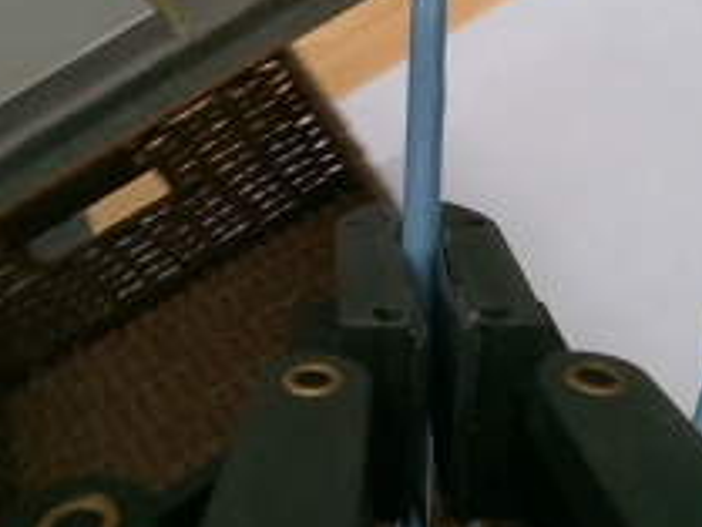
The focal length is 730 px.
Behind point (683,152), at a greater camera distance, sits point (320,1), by 40.7 in.
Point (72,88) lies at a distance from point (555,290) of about 53.5 in.
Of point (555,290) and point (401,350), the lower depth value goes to point (401,350).
